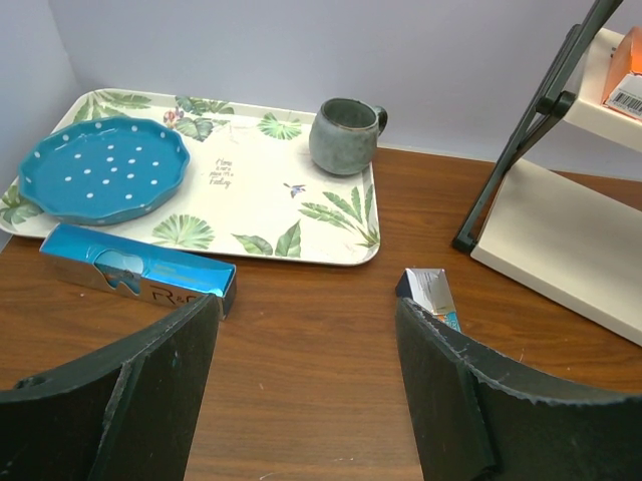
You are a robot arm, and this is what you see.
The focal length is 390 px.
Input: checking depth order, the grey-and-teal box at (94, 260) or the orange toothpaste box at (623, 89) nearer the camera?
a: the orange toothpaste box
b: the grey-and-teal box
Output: a
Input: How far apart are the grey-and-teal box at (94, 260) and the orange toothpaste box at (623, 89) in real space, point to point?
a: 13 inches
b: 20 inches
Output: b
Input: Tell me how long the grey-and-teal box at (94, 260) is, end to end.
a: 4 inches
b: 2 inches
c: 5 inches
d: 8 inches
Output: d
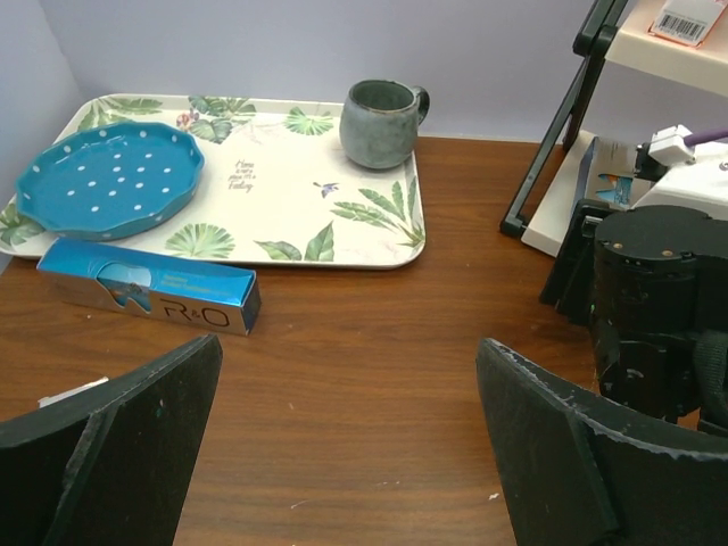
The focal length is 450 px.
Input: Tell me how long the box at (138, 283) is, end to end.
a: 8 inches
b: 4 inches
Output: a
